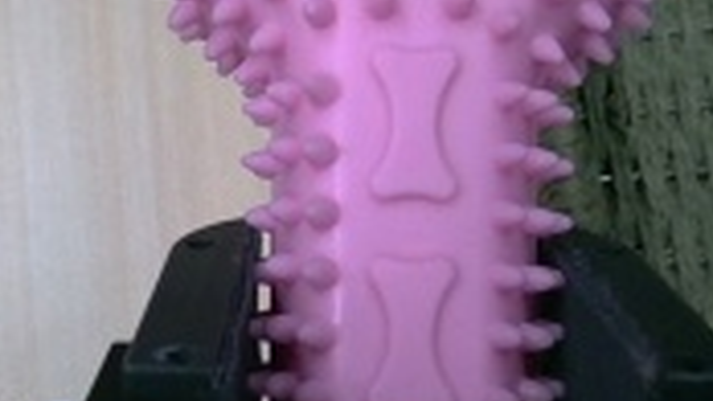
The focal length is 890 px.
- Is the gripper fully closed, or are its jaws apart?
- The gripper's jaws are apart, with an object visible between them.
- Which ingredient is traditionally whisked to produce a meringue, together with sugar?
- Egg whites
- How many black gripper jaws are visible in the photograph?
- Two black gripper jaws are visible.
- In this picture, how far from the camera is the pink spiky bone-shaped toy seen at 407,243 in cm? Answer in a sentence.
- The estimated depth of the pink spiky bone-shaped toy seen at 407,243 from the camera is 7.4 centimetres.
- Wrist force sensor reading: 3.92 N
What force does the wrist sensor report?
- The wrist sensor reports a force of 3.92 N.
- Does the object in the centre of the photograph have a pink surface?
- Yes, it does.
